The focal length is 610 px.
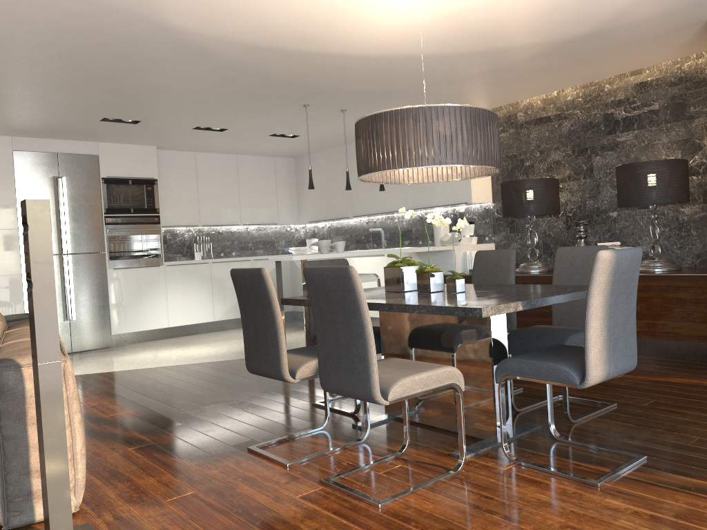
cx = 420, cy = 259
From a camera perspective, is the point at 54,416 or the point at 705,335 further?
the point at 705,335

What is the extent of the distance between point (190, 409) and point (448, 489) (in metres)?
2.33

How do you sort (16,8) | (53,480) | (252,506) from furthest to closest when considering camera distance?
(16,8), (252,506), (53,480)

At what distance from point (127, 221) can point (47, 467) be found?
6032mm

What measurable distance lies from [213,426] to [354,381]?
5.40 ft

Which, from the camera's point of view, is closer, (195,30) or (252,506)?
(252,506)

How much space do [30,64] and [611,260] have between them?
432cm

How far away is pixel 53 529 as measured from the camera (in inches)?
84.8

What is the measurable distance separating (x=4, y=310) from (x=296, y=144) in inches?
155

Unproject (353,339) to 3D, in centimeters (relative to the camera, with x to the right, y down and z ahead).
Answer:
(-27, 32, 245)

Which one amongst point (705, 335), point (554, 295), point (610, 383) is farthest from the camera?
point (705, 335)

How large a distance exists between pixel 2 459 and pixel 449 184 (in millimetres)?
5350

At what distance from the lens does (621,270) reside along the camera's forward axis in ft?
8.39

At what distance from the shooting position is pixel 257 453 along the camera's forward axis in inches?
123

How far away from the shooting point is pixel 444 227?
3.58 meters

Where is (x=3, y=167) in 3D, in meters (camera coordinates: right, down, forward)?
(-4.60, -1.01, 6.70)

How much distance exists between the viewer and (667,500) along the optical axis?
7.61 ft

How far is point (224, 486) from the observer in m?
2.72

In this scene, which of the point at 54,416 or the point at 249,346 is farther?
the point at 249,346

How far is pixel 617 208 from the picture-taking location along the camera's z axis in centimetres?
591

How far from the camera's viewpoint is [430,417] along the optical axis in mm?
3402

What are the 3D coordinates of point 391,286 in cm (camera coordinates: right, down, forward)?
(-17, 16, 359)

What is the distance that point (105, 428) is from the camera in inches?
149
